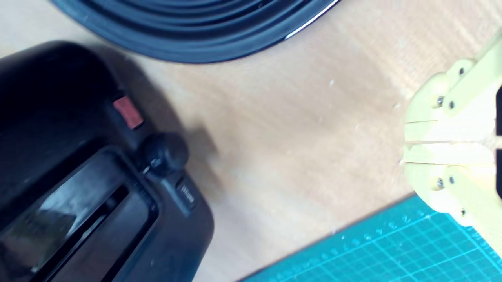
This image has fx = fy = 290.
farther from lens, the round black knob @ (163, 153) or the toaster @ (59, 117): The round black knob
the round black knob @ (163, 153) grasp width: 3.8 cm
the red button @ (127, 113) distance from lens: 24.3 cm
